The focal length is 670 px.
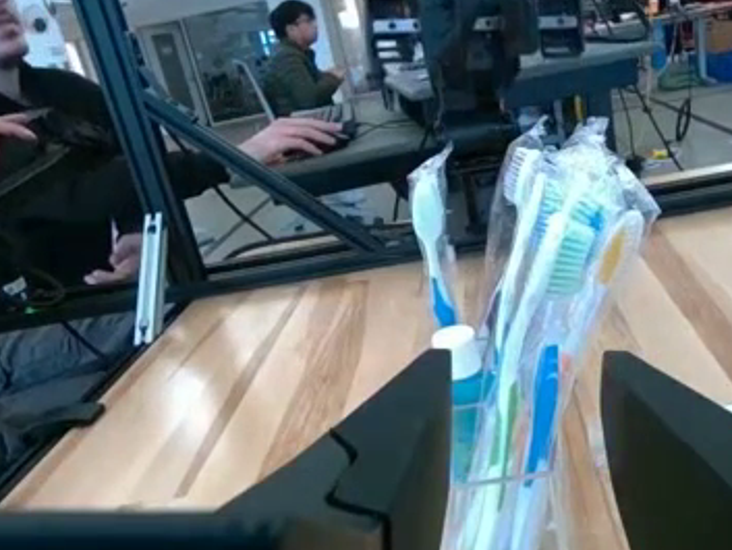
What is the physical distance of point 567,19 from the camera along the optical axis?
1.810 feet

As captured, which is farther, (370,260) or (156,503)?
(370,260)

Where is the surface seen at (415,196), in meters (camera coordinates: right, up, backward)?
(0.023, 0.035, -0.297)

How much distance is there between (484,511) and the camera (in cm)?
26.4

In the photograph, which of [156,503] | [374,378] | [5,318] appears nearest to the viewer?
[156,503]

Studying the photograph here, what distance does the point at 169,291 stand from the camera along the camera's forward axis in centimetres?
79.4

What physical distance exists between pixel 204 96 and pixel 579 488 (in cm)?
473.7

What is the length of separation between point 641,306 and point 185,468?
0.359 metres

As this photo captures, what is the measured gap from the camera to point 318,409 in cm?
49.8

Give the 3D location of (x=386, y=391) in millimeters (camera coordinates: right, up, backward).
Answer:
(3, -15, -89)

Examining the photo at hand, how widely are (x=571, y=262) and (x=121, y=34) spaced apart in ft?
2.048

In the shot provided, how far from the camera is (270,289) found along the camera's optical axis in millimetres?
773

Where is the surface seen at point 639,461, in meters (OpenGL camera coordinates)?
(0.035, -0.024, -0.082)

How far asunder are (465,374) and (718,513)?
0.905ft

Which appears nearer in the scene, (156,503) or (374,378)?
(156,503)

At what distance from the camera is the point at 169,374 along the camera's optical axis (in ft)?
2.026

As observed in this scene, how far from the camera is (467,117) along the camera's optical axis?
2.303 feet

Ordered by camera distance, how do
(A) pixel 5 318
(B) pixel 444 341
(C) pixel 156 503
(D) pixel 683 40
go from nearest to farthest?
(B) pixel 444 341, (C) pixel 156 503, (A) pixel 5 318, (D) pixel 683 40

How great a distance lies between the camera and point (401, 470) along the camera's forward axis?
2.68 inches

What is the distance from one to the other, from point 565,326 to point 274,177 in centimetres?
56.6

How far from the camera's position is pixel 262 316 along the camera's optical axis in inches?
27.42

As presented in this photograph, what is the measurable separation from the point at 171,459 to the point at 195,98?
14.976ft

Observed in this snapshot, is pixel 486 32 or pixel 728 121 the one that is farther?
pixel 728 121
